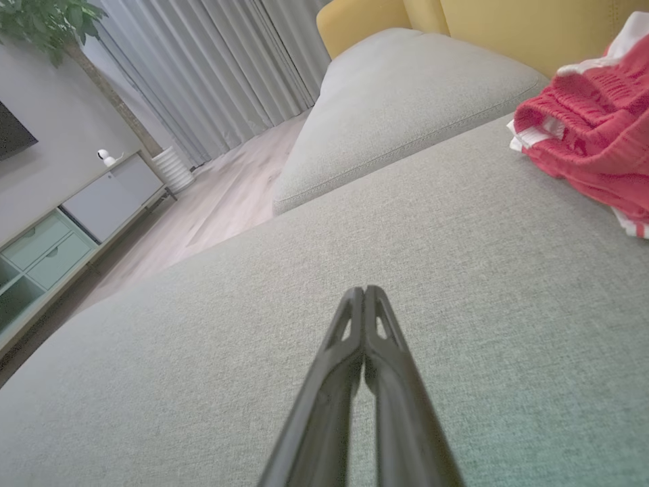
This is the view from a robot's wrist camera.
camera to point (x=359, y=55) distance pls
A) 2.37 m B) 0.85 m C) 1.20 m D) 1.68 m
D
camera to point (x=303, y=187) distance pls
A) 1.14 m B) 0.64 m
B
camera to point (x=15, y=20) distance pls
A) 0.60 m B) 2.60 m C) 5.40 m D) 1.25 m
B
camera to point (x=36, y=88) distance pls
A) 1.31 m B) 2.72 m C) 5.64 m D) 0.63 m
B
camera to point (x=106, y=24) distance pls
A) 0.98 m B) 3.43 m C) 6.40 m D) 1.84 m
B
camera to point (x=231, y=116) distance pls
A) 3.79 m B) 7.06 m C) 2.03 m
A
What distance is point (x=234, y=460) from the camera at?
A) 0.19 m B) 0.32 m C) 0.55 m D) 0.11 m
A
